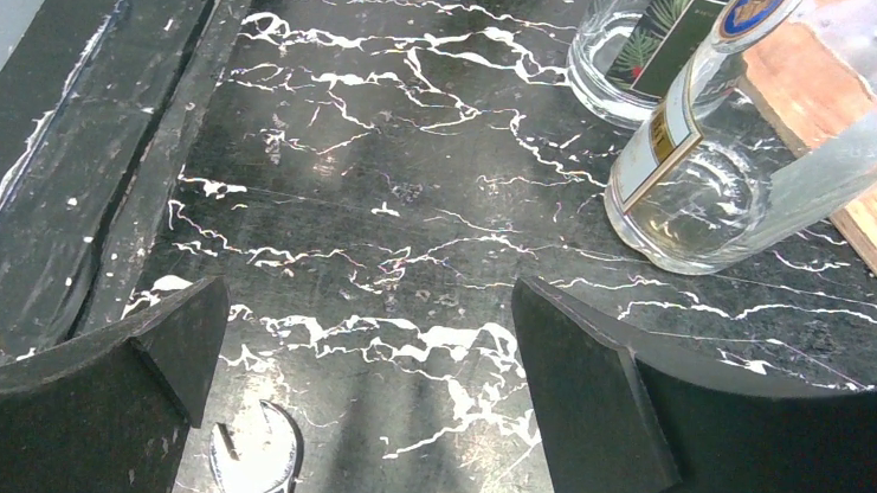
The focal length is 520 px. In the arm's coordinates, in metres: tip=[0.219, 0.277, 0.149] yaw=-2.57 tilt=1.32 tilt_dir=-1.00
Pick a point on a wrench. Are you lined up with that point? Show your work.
Wrench: at (255, 468)
Going straight down, the gripper lands at: (368, 367)
Gap right in the picture ≈ -0.056 m
Gap up in the picture ≈ -0.048 m
Picture right, in the arm's axes = (cos(yaw), sin(yaw)) = (cos(-2.57), sin(-2.57)) = (-0.841, -0.541)
Picture up, in the arm's axes = (-sin(yaw), cos(yaw)) = (0.541, -0.841)
Move = gap right × picture right + gap up × picture up = -0.056 × (-0.841, -0.541) + (-0.048) × (0.541, -0.841) = (0.021, 0.071) m
New position = tip + move = (0.219, 0.277) + (0.021, 0.071) = (0.240, 0.348) m
Distance to move = √(0.021² + 0.071²) = 0.074 m
Lined up (within 0.02 m)? 0.074 ≥ 0.02, so no
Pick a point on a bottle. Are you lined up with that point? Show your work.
Bottle: at (774, 101)
Going straight down, the gripper lands at: (368, 367)
Gap right in the picture ≈ 0.167 m
Gap up in the picture ≈ 0.085 m
Picture right, in the arm's axes = (cos(yaw), sin(yaw)) = (cos(-2.57), sin(-2.57)) = (-0.841, -0.541)
Picture up, in the arm's axes = (-sin(yaw), cos(yaw)) = (0.541, -0.841)
Move = gap right × picture right + gap up × picture up = 0.167 × (-0.841, -0.541) + 0.085 × (0.541, -0.841) = (-0.094, -0.162) m
New position = tip + move = (0.219, 0.277) + (-0.094, -0.162) = (0.125, 0.115) m
Distance to move = √((-0.094)² + (-0.162)²) = 0.187 m
Lined up (within 0.02 m)? 0.187 ≥ 0.02, so no
